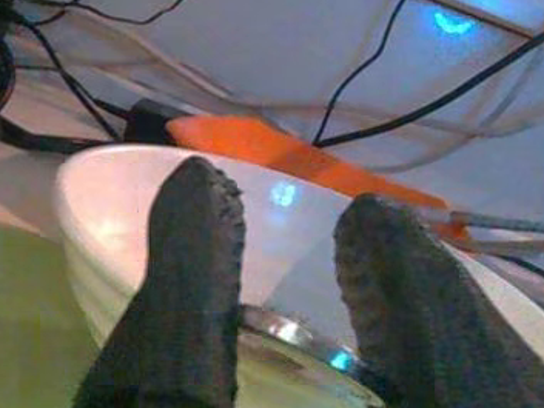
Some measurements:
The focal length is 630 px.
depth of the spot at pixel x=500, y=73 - 53.2 centimetres
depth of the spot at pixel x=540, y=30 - 51.0 centimetres
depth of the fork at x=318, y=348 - 7.6 centimetres
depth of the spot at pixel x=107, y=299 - 14.0 centimetres
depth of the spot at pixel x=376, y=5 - 52.4 centimetres
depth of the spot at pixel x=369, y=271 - 8.7 centimetres
